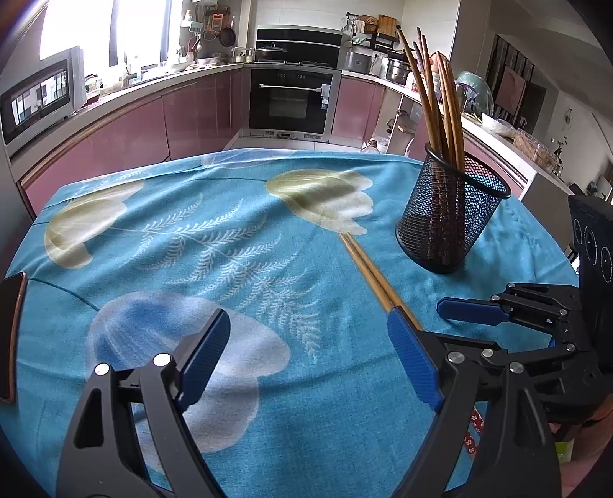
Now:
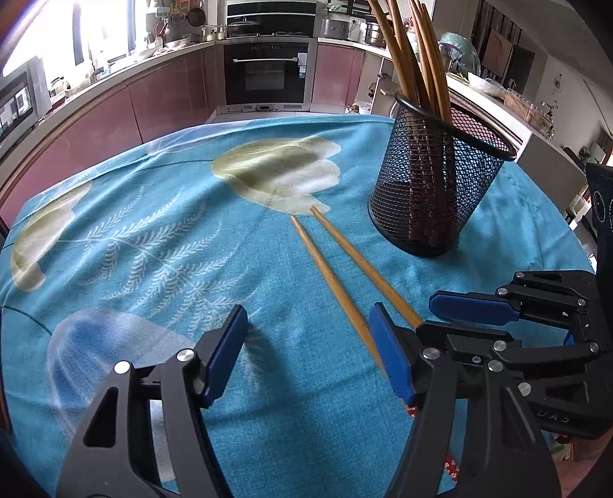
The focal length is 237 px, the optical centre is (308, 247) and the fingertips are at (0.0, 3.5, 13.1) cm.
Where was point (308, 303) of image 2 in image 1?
[354, 299]
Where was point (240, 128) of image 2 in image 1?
[287, 156]
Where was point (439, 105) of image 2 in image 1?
[456, 156]
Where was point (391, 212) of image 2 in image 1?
[415, 236]
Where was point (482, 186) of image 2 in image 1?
[483, 219]
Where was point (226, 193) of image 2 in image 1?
[283, 210]
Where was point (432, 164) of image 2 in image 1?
[448, 201]
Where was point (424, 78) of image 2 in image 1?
[446, 133]
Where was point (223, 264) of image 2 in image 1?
[285, 265]
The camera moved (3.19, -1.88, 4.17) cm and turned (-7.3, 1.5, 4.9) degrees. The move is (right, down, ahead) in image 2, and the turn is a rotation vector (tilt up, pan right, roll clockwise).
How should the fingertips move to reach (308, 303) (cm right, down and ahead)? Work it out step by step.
Same point in image 1: (354, 299)
Lens distortion: small
Without the rotation = (354, 299) rotated by (7.3, -1.5, -4.9) degrees = (350, 264)
Disparity in x = 350 - 308 = 42 px
Pixels from centre = 350 - 308 = 42 px
Depth = (focal length * move right - pixels from centre * move ahead) / disparity = (237 * 3.19 - 42 * 4.17) / 42 = (756.03 - 175.14) / 42 = 580.89 / 42 = 13.8 cm
Right of the camera = (x - centre x) * depth / focal length = (308 - 308) * 13.8 / 237 = 0.0 cm
Down from the camera = (y - centre y) * depth / focal length = (303 - 247) * 13.8 / 237 = 3.3 cm
Offset = (right, down, depth) - fingertips = (0.0, 3.3, 13.8) - (0.0, 3.5, 13.1) = (0.0, -0.2, 0.7) cm
Is that point where the fingertips would close? maybe
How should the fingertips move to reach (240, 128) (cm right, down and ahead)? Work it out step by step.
Same point in image 1: (287, 156)
Lens distortion: too large to triangulate
Depth by eye ~ 24.2 cm
Right of the camera ~ -8.0 cm
Down from the camera ~ -13.8 cm
Offset = (right, down, depth) - fingertips = (-8.0, -13.8, 24.2) - (0.0, 3.5, 13.1) = (-8.0, -17.3, 11.1) cm
Is that point where the fingertips would close? no
